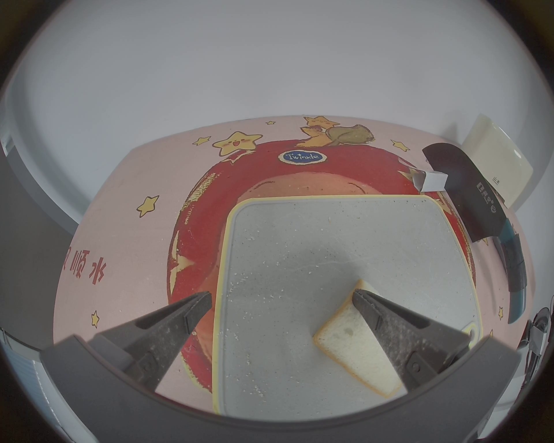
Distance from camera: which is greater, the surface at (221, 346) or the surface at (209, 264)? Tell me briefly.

The surface at (209, 264) lies farther out.

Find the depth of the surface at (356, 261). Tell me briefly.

Around 113mm.

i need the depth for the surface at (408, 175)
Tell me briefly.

It's roughly 177mm from the lens.

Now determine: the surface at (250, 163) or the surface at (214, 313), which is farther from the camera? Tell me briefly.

The surface at (250, 163), by depth.

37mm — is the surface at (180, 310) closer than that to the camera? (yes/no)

no

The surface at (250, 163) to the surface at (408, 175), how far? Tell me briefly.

It's about 233mm.

